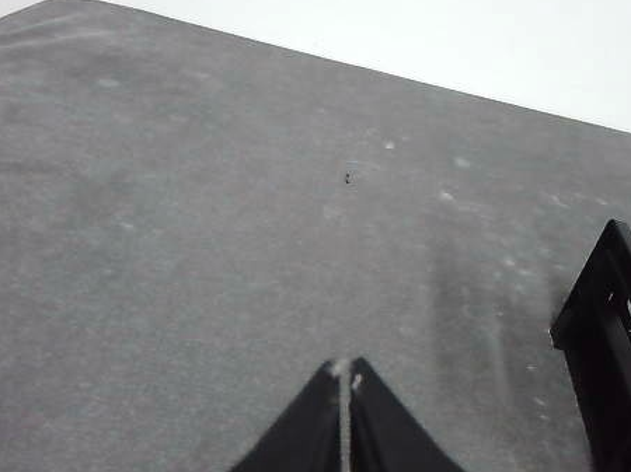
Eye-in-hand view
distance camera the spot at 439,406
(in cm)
I'd estimate 29.5 cm.

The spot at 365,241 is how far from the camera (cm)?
Its depth is about 40.2 cm.

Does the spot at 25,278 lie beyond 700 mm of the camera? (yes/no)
no

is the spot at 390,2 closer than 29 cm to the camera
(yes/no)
no

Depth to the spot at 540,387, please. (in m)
0.319 m or so.

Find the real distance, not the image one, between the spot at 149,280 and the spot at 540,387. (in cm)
Close to 20.6 cm.

